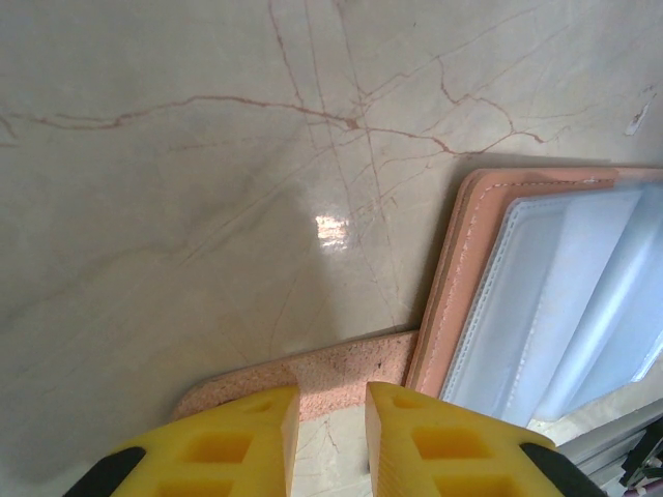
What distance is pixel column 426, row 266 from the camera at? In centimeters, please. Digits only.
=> 9.4
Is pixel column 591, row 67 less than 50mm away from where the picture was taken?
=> no
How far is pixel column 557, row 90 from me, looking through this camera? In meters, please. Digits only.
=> 0.087
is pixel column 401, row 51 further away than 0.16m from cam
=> no
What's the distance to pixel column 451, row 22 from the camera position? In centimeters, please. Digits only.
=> 6.7
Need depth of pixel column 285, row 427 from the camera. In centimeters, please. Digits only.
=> 7.5
